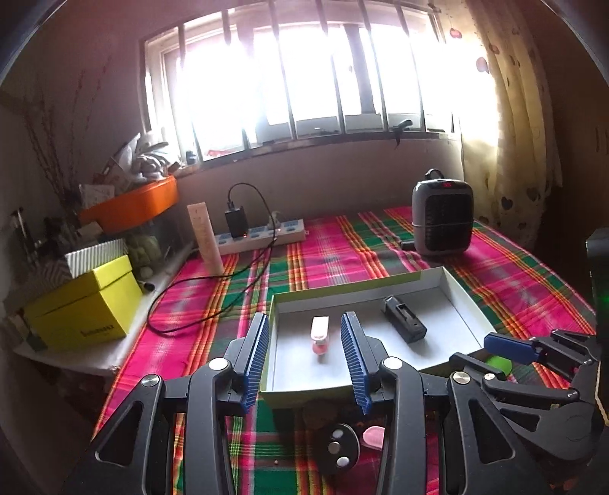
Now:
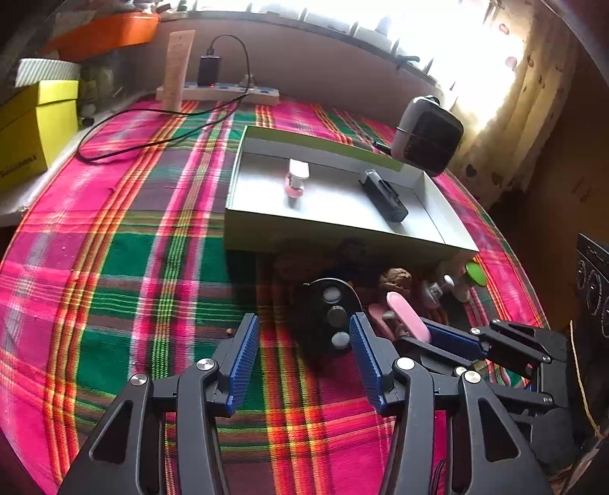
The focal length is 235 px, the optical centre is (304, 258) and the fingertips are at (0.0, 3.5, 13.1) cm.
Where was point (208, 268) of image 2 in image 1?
[261, 422]
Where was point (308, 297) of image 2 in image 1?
[323, 440]
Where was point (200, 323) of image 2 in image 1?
[258, 458]
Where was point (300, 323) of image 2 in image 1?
[319, 453]
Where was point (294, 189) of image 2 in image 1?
[320, 347]
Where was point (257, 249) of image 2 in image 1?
[292, 406]
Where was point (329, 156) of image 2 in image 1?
[351, 296]
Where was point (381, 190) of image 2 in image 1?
[399, 316]
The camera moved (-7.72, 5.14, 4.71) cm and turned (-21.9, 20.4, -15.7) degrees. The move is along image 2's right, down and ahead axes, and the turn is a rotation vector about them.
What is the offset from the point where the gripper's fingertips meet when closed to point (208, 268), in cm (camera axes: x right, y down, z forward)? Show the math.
Same point in image 1: (261, 422)
Lens distortion: too large to triangulate
Estimated depth: about 14.4 cm
Right of the camera: about -6.3 cm
Down from the camera: about 0.6 cm
Offset = (right, down, depth) - fingertips = (-6.3, 0.6, 14.4) - (0.0, 3.5, 13.1) = (-6.3, -2.9, 1.3) cm
Between the fingers? no
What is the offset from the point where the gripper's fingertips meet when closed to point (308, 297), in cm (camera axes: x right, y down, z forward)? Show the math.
Same point in image 1: (323, 440)
Lens distortion: significant, but it mostly cancels in the depth
With the camera's turn undone = (323, 440) rotated by (21.9, -20.4, 15.7) degrees = (209, 320)
Parallax in x = 209 - 308 = -99 px
Pixels from centre = 209 - 304 = -95 px
Depth = (focal length * move right - pixels from centre * move ahead) / parallax = (235 * (-7.72) - (-95) * 4.71) / (-99) = (-1814.2 - (-447.45)) / (-99) = -1366.75 / (-99) = 13.8 cm
Right of the camera = (x - centre x) * depth / focal length = (308 - 304) * 13.8 / 235 = 0.2 cm
Down from the camera = (y - centre y) * depth / focal length = (297 - 258) * 13.8 / 235 = 2.3 cm
Offset = (right, down, depth) - fingertips = (0.2, 2.3, 13.8) - (0.0, 3.5, 13.1) = (0.2, -1.2, 0.7) cm
Between the fingers? maybe
